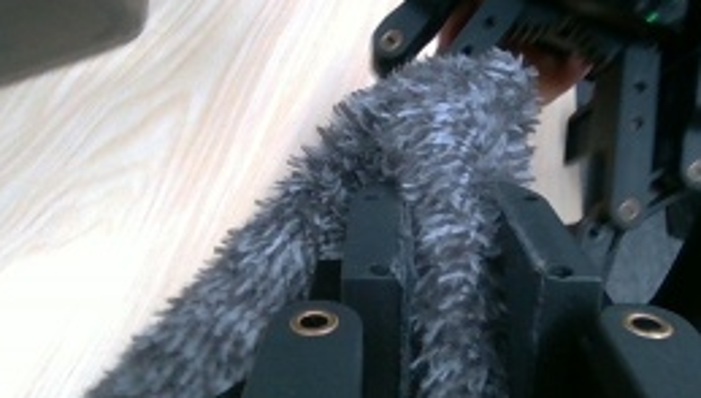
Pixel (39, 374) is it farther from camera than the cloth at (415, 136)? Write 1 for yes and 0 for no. 1
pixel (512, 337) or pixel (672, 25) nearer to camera pixel (512, 337)
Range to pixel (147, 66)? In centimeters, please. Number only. 34.5
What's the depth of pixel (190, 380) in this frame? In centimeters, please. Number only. 9.5
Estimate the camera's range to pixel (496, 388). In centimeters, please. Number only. 8.3
